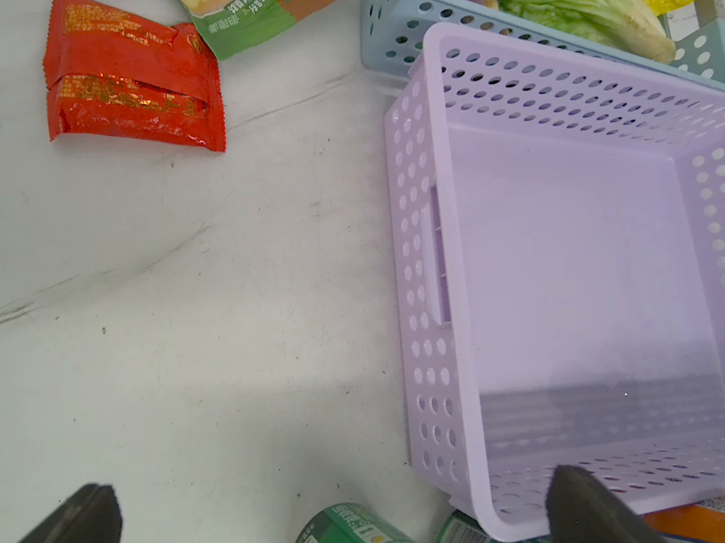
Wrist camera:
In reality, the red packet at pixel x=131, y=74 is 2.7 inches wide.
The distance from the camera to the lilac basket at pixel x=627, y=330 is 13.9 inches.
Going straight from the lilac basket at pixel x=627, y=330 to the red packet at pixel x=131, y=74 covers 16.1 inches.
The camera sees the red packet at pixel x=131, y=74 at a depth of 9.6 inches.
